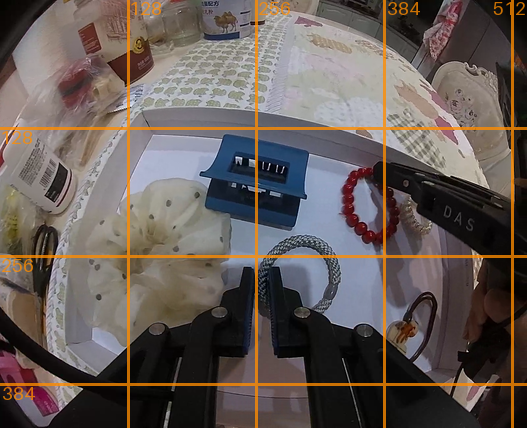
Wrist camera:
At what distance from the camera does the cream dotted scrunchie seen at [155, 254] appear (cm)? 10.2 centimeters
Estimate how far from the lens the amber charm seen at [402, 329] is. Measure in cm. 11.6 centimeters
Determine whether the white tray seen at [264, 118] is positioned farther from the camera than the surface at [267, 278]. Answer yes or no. yes
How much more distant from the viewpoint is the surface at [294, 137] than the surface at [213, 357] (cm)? 10.5 centimeters
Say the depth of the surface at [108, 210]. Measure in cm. 12.8 centimeters
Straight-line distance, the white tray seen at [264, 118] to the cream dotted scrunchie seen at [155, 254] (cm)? 12.6 centimeters
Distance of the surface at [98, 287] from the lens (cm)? 8.5 centimeters
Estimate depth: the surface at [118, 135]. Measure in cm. 17.0 centimeters
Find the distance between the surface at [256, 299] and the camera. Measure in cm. 12.6 centimeters
